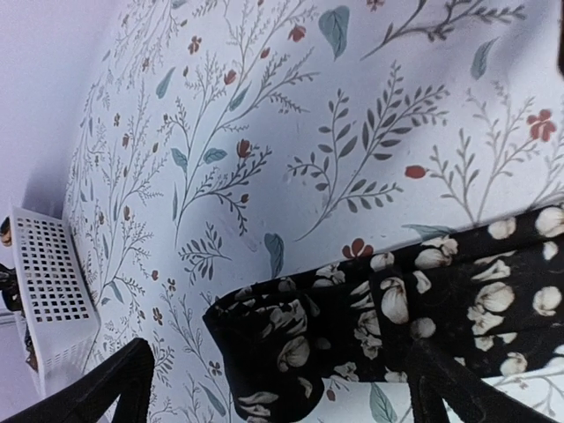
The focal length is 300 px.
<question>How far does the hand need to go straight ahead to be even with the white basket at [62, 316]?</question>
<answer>13.9 centimeters</answer>
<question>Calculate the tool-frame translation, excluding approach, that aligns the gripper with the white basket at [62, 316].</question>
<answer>27.0 centimeters to the left and 15.9 centimeters down</answer>
